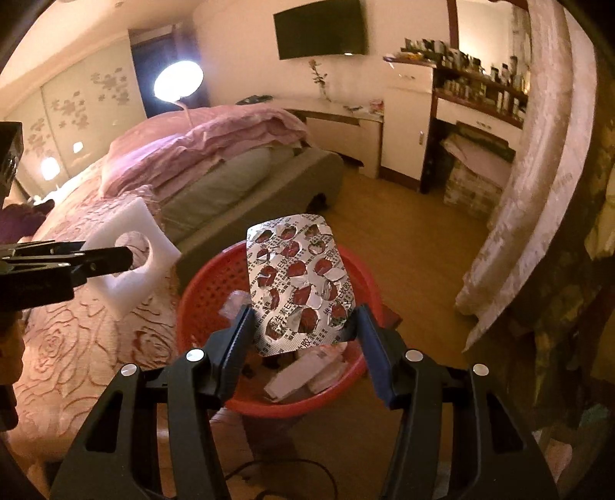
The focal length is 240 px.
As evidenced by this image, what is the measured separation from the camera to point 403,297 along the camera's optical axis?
31.72 inches

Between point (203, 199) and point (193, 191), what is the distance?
0.048m

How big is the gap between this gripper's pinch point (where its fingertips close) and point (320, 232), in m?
0.054

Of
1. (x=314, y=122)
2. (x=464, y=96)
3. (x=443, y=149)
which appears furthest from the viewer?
(x=314, y=122)

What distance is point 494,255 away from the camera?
1.602 feet

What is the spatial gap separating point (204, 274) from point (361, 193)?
47.16 inches

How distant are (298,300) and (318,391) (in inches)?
7.60

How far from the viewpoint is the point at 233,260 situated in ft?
0.918

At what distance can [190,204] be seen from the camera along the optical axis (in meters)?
0.742

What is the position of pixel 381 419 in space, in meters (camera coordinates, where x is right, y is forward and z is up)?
(0.208, 0.503, -0.450)

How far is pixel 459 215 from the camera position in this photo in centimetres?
110.4

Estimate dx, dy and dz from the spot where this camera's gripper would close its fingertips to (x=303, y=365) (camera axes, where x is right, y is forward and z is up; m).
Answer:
(-0.003, 0.126, -0.095)

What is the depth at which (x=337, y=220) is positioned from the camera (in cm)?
115.0

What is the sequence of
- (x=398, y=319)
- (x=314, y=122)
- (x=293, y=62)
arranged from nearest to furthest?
(x=398, y=319) → (x=314, y=122) → (x=293, y=62)

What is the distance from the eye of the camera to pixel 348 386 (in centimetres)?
15.6

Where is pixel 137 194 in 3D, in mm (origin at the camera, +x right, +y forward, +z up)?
(-309, 346, 109)

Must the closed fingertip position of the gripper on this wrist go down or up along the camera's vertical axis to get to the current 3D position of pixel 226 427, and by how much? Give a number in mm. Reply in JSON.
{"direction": "down", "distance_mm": 136}

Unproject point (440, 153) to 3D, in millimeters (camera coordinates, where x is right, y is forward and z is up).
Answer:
(817, 1171, 603)

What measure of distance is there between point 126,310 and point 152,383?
4.60 inches

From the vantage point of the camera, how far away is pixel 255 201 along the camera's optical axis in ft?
2.866

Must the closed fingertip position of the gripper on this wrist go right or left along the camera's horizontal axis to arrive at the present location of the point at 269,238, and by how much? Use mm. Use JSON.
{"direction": "left", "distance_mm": 23}

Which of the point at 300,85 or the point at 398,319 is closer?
the point at 398,319

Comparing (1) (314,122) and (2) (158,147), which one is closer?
(2) (158,147)

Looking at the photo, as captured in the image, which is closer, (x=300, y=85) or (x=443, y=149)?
(x=443, y=149)

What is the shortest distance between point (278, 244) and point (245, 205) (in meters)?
0.766

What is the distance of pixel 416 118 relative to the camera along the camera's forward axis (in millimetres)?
995

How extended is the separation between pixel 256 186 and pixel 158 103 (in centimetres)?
321.3
